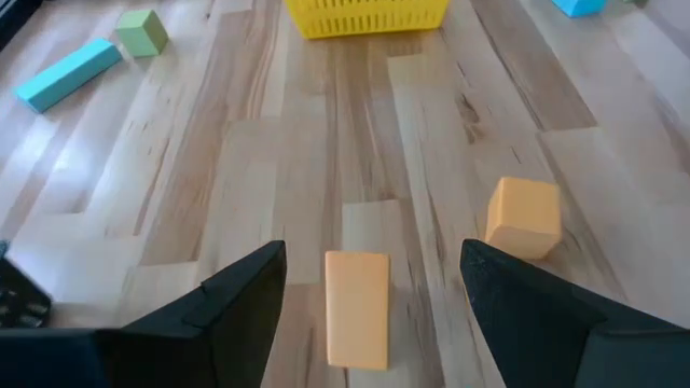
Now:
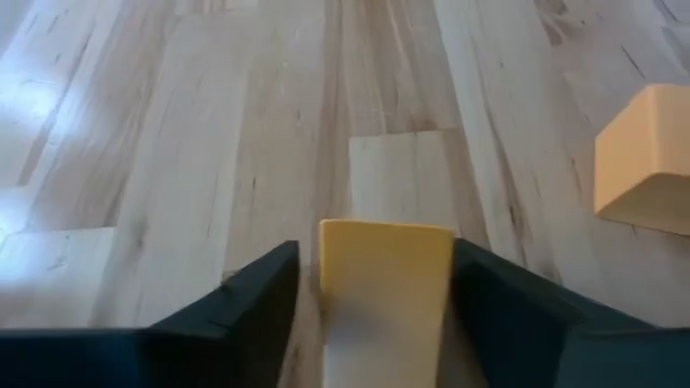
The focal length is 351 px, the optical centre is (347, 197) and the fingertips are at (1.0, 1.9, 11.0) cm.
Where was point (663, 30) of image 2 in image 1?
[536, 135]
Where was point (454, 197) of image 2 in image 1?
[404, 240]
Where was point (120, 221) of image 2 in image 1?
[200, 257]
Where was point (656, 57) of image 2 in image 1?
[530, 153]
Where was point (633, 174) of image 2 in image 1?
[493, 225]
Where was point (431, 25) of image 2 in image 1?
[395, 132]
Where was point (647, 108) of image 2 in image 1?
[499, 191]
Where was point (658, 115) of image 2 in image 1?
[506, 194]
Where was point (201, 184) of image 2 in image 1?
[251, 233]
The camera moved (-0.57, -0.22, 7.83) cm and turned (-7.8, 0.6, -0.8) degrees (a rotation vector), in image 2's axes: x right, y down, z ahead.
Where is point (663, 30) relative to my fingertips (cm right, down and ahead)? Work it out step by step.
In image 1: (536, 135)
Lens distortion: small
Without the rotation = (536, 135) rotated by (7.8, -0.6, 0.8) degrees = (539, 87)
Shift in x = 539 - 663 = -124 px
Pixels from centre = 539 - 347 = 192 px
Depth = (focal length · move right - pixels from centre · move ahead) / shift = (351 · (-0.57) - 192 · 7.83) / (-124) = (-200.07 - 1503.36) / (-124) = -1703.43 / (-124) = 13.7 cm
Right of the camera ≈ 12.5 cm
Down from the camera ≈ -6.6 cm
Offset = (right, down, depth) - fingertips = (12.5, -6.6, 13.7) - (1.0, 1.9, 11.0) = (11.5, -8.5, 2.7) cm
Would closing now pinch that exact spot? no
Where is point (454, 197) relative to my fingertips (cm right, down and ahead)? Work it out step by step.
In image 1: (404, 240)
Lens distortion: small
Without the rotation = (404, 240) rotated by (7.8, -0.6, 0.8) degrees = (400, 193)
Shift in x = 400 - 454 = -54 px
Pixels from centre = 400 - 347 = 53 px
Depth = (focal length · move right - pixels from centre · move ahead) / shift = (351 · (-0.57) - 53 · 7.83) / (-54) = (-200.07 - 414.99) / (-54) = -615.06 / (-54) = 11.4 cm
Right of the camera = (x - centre x) · depth / focal length = (454 - 347) · 11.4 / 351 = 3.5 cm
Down from the camera = (y - centre y) · depth / focal length = (197 - 197) · 11.4 / 351 = 0.0 cm
Offset = (right, down, depth) - fingertips = (3.5, 0.0, 11.4) - (1.0, 1.9, 11.0) = (2.5, -1.9, 0.4) cm
Would closing now pinch that exact spot? maybe
